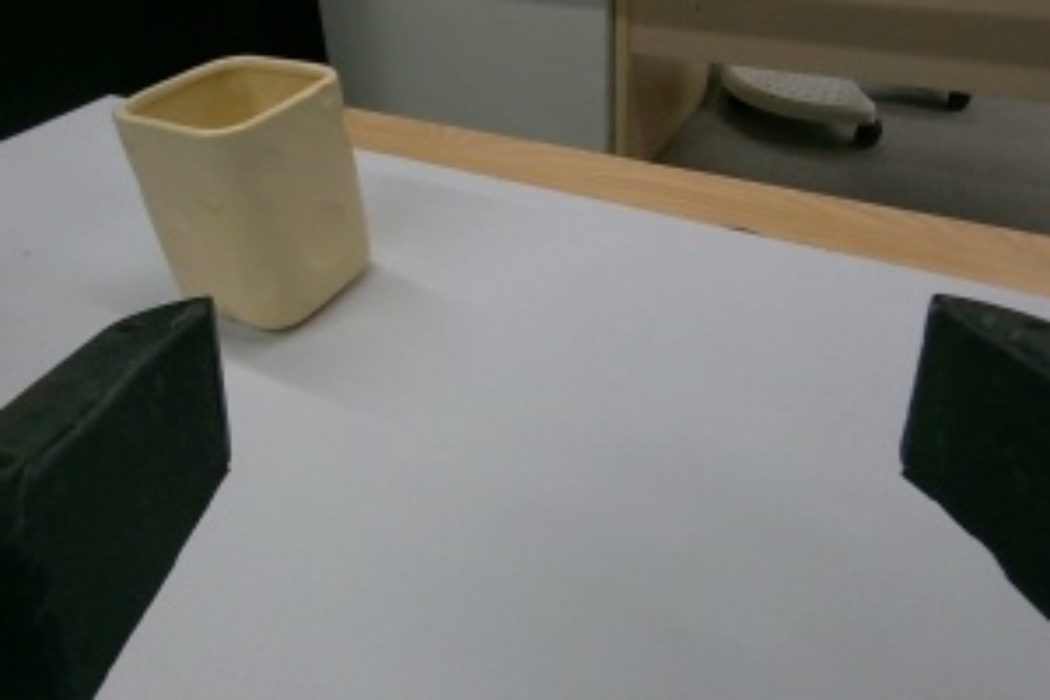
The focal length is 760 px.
Question: 0.12 m wide hole, the cup pass or not
Answer: Yes.

Question: For this image, determine the depth of the cup. Answer in metres.
Answer: 0.302 m.

